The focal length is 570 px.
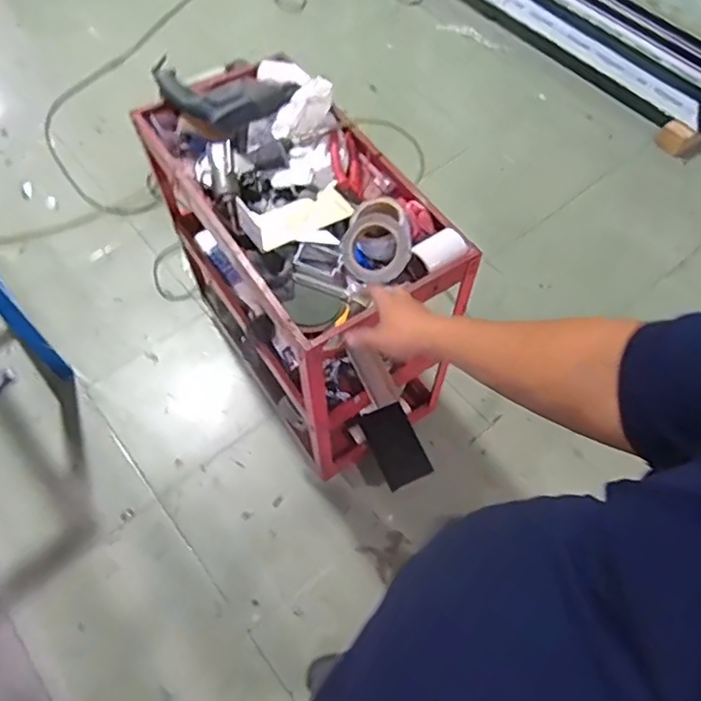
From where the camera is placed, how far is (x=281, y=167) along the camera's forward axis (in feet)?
3.562

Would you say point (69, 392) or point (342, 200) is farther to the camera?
point (69, 392)

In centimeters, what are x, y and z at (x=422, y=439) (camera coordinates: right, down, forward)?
(19.6, 24.2, 155.9)

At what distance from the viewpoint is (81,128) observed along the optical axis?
2.217 metres

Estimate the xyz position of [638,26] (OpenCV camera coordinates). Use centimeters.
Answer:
(114.8, -129.2, 228.7)

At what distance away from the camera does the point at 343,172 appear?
109.8 cm

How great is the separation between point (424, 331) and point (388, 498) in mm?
937

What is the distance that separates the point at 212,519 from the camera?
4.839 feet

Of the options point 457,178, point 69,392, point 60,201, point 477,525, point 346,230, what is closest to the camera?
point 477,525

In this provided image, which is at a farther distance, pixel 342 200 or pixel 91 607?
pixel 91 607

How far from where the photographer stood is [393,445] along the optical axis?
54.43 inches

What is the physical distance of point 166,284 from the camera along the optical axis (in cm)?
184.4

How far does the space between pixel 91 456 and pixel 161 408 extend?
0.221m

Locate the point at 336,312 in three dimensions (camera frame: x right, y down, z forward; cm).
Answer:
(-2.4, -6.6, 99.4)

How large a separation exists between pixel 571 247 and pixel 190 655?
1672mm

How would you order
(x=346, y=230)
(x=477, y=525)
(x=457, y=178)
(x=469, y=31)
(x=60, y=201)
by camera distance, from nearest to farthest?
(x=477, y=525) < (x=346, y=230) < (x=60, y=201) < (x=457, y=178) < (x=469, y=31)

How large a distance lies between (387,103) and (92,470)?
1.837m

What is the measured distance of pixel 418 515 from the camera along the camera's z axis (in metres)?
1.471

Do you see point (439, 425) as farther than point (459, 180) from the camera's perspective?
No

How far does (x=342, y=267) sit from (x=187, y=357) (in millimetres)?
869

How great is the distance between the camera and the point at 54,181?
6.806 ft

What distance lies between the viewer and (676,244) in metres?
2.023

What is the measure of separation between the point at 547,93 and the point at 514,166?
0.344 metres
